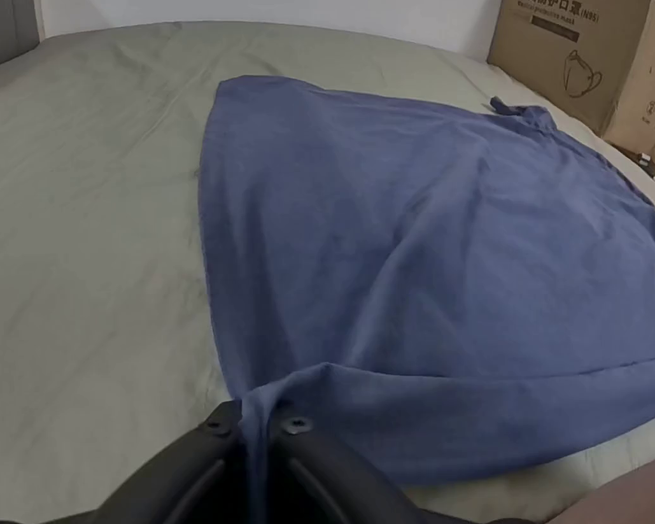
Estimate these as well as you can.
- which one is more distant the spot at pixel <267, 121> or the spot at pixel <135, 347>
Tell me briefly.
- The spot at pixel <267, 121> sits farther back.
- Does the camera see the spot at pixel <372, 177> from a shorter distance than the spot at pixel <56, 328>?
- no
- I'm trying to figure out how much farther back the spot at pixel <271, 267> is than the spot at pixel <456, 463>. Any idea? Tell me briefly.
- About 69 mm further away.
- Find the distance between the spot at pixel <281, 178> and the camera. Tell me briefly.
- I'd estimate 268 mm.
